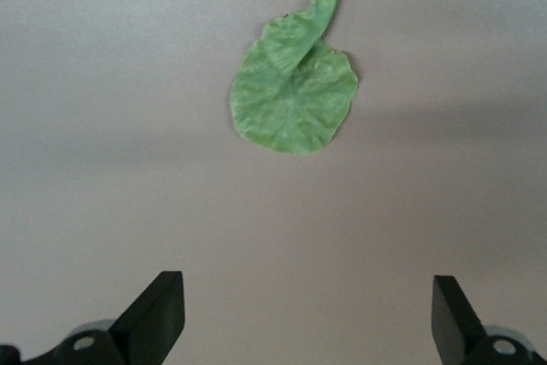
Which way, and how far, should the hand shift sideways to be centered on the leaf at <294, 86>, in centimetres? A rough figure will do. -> About 3 centimetres to the left, I think.
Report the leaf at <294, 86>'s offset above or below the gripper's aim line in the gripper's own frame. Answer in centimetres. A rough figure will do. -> Move 9 centimetres up.
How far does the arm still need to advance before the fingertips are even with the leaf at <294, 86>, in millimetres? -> Approximately 223 millimetres.
